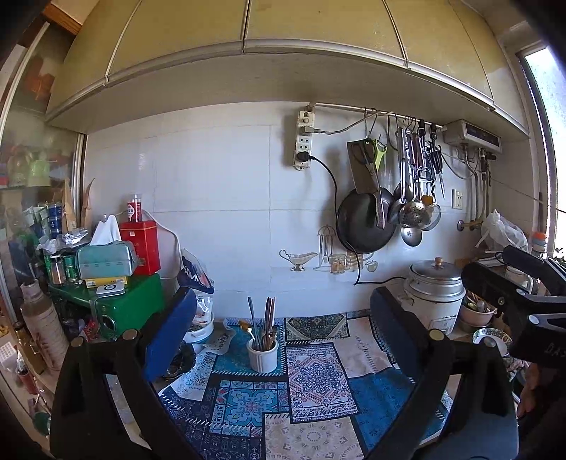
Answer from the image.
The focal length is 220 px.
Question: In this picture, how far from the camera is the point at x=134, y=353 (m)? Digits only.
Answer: 0.060

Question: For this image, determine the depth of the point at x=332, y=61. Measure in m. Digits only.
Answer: 0.405

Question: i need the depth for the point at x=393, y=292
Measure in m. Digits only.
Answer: 0.792

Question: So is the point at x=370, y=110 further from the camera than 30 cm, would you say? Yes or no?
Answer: Yes.

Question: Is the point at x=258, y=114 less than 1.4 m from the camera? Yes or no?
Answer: Yes.

